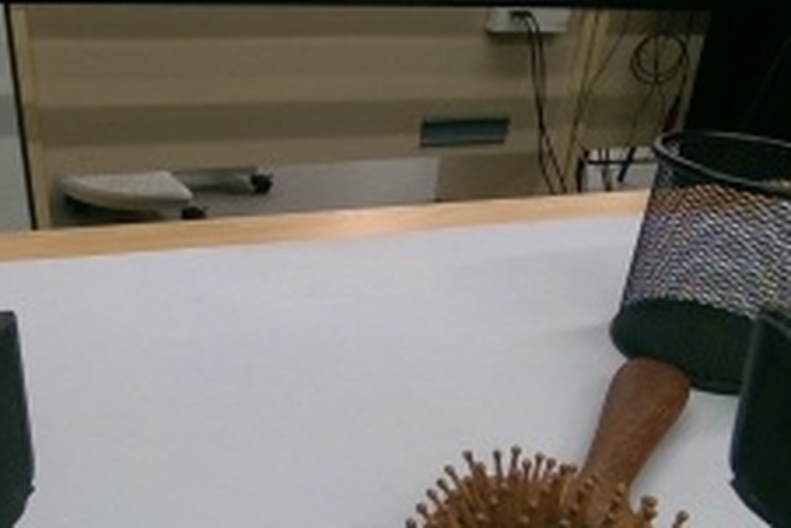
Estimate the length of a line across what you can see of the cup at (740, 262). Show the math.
Physical size ≈ 12.3 cm
Opposite edges: (709, 391), (770, 143)
Size in the image = sqrt((770 - 709)^2 + (391 - 143)^2) = 255 px
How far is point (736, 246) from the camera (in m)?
0.318
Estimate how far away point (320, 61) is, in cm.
150.1
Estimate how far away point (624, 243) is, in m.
0.497
